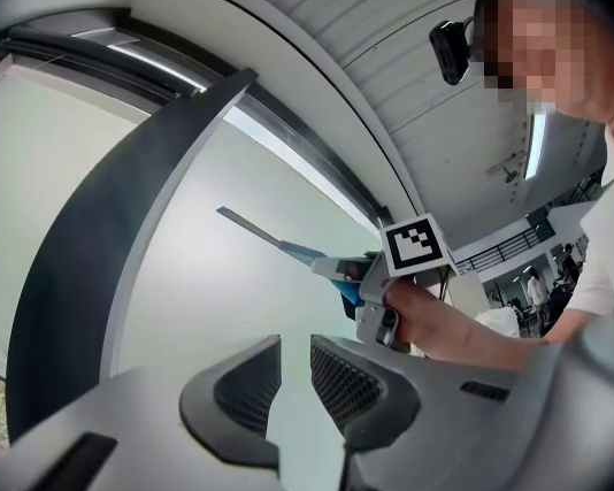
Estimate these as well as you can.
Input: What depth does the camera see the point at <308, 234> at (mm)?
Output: 613 millimeters
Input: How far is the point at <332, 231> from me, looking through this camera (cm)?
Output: 76.8 centimeters
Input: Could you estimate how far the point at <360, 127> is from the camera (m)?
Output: 1.112 meters
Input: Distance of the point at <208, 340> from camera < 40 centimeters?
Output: yes
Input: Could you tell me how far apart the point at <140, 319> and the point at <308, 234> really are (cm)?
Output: 52.2 centimeters
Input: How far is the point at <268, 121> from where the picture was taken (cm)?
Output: 92.3 centimeters
